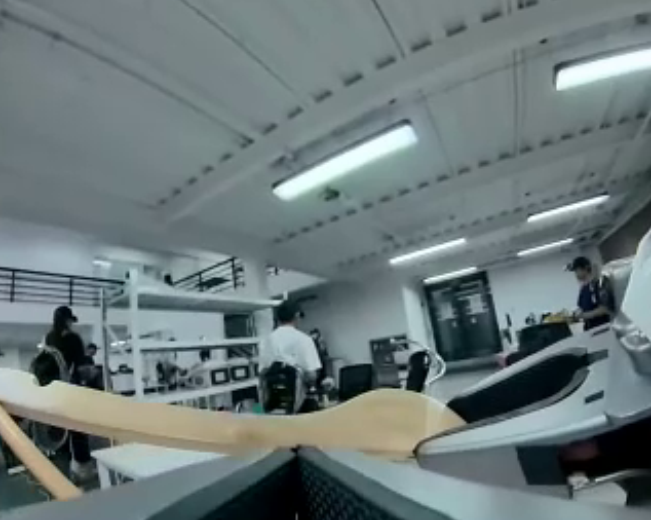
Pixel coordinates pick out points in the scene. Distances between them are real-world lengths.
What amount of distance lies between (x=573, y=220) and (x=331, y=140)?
4635 mm

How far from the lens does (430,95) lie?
88.22 inches

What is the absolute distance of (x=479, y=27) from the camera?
1.630 meters

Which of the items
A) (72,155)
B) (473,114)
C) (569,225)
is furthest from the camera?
(569,225)

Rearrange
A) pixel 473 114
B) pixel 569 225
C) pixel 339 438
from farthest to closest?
pixel 569 225 > pixel 473 114 > pixel 339 438

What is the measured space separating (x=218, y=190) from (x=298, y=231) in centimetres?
186.2

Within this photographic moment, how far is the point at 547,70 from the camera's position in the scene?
2.023 metres

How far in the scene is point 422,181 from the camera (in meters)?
3.581

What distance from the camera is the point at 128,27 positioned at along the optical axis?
4.134 ft

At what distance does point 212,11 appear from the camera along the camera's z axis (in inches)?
52.66

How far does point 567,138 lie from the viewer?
9.696 feet

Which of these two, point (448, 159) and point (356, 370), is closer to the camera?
point (448, 159)

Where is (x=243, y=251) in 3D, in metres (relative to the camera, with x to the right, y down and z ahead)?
(-1.092, -0.119, 4.062)

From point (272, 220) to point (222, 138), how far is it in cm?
168.2

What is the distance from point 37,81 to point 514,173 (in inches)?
167.31

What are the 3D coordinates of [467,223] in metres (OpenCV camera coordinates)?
(2.381, -0.644, 5.079)

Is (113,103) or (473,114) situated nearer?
(113,103)

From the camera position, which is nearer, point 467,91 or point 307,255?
point 467,91

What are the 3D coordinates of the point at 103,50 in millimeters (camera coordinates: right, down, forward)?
(-1180, -1198, 1319)

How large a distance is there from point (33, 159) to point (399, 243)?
4870 millimetres

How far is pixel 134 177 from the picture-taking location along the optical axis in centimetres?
246.3

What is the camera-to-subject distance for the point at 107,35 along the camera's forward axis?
49.30 inches

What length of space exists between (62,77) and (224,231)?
2614 millimetres
